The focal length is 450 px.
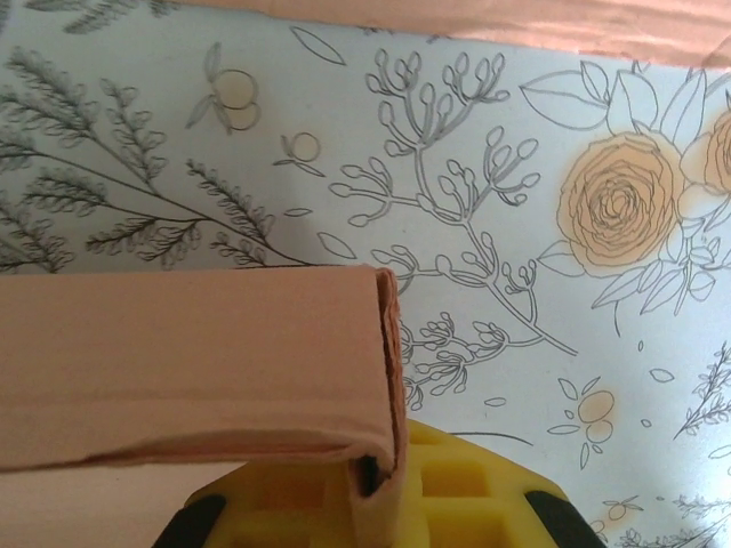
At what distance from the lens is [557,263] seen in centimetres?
12.8

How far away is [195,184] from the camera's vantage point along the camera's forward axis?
10.7 centimetres

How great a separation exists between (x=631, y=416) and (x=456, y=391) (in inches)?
2.52

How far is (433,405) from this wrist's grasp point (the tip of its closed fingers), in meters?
0.044

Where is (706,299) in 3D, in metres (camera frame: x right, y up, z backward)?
(0.107, -0.008, -0.140)

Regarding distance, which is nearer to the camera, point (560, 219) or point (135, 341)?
point (135, 341)

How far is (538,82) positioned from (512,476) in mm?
95

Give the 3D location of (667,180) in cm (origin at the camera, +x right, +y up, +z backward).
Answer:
(8.6, 2.7, -12.7)

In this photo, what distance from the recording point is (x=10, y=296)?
8.2 cm

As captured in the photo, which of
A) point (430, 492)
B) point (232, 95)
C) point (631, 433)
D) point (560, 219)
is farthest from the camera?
point (631, 433)

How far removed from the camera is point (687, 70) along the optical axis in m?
0.119

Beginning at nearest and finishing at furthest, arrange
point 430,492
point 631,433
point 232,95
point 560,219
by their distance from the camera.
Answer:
point 430,492 → point 232,95 → point 560,219 → point 631,433

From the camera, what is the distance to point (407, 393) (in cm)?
13.1

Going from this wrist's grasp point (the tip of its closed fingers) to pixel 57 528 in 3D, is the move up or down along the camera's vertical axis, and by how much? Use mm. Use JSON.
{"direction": "down", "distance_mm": 43}

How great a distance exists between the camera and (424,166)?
11.4cm

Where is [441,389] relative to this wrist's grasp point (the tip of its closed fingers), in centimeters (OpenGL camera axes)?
(2.0, 0.1, -3.9)

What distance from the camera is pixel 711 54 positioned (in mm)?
118

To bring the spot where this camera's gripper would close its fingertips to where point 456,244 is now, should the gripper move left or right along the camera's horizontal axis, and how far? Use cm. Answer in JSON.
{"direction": "right", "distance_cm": 2.3}

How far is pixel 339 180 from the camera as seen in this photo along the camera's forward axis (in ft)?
0.367

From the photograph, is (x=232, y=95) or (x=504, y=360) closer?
(x=232, y=95)

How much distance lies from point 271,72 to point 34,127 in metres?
0.054

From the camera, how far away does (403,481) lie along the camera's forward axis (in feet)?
0.214

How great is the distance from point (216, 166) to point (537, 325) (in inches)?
3.91

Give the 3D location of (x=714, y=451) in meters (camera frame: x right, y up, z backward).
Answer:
(0.123, -0.064, -0.158)

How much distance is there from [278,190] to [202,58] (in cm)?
3.3

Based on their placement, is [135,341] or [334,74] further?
[334,74]

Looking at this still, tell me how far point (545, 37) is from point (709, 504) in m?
0.175
